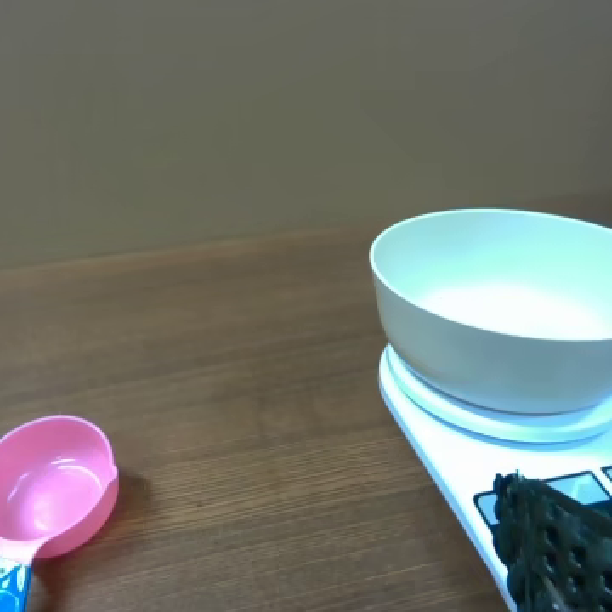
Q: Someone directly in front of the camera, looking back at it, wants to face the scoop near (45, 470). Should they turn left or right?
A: right
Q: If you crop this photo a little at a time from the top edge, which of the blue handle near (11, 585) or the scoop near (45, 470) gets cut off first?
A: the scoop
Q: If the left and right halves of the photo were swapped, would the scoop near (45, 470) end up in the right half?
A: yes
